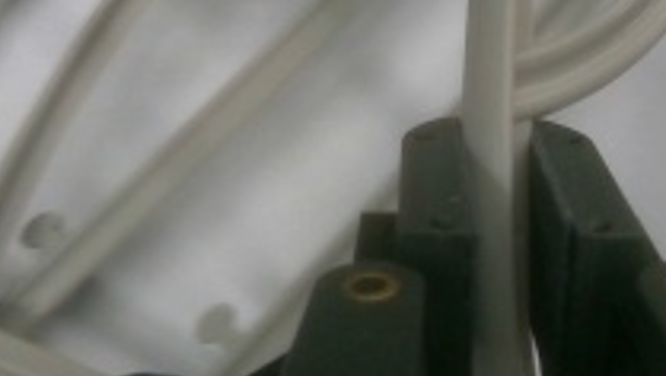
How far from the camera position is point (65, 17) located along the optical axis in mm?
206

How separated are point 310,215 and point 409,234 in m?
0.108

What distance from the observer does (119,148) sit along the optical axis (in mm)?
196

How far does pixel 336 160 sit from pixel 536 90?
6.8 centimetres

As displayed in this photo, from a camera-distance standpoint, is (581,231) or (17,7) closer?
(581,231)

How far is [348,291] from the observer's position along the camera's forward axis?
7.3cm

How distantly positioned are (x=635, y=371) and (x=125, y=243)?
0.148 m

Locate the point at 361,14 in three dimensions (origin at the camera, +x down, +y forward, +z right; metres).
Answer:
(-0.049, 0.194, 0.008)

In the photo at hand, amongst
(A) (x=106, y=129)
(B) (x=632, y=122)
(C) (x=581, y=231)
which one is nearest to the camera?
(C) (x=581, y=231)

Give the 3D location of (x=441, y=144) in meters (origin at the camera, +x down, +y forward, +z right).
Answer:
(-0.006, 0.097, 0.016)

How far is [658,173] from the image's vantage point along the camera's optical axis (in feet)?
0.567

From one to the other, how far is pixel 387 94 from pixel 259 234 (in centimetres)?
5.0

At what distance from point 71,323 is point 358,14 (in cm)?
11.1

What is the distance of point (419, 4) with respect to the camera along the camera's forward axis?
0.192 meters

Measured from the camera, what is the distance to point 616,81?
0.179 metres

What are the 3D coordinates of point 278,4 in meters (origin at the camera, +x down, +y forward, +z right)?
(-0.053, 0.198, -0.015)

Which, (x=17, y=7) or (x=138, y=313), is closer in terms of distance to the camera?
(x=138, y=313)

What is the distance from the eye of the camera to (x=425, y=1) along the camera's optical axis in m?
0.192

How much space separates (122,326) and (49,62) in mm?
77

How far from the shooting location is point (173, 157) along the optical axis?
0.634ft

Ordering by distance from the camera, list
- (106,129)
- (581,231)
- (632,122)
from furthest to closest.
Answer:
1. (106,129)
2. (632,122)
3. (581,231)

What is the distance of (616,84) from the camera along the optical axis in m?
0.179
